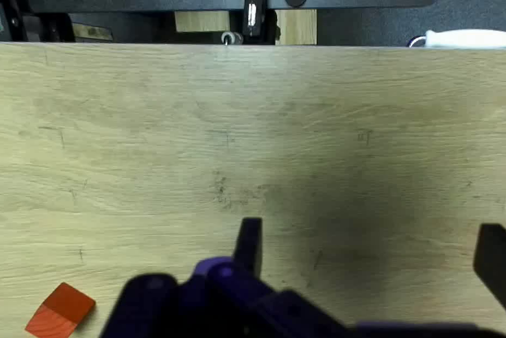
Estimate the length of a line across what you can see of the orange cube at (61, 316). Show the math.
Actual span ≈ 4.1 cm
Endpoints: (42, 302), (77, 328)
Apparent span = √((77 − 42)² + (328 − 302)²) = 44 px
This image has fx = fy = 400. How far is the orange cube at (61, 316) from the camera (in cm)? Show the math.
Distance = focal length × actual span / apparent span = 400 × 4.1 / 44 = 37.3 cm
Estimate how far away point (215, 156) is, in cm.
36.8
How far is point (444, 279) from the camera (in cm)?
40.7
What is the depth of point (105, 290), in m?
0.424
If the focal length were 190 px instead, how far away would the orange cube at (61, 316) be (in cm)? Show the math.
Distance = focal length × actual span / apparent span = 190 × 4.1 / 44 = 17.7 cm
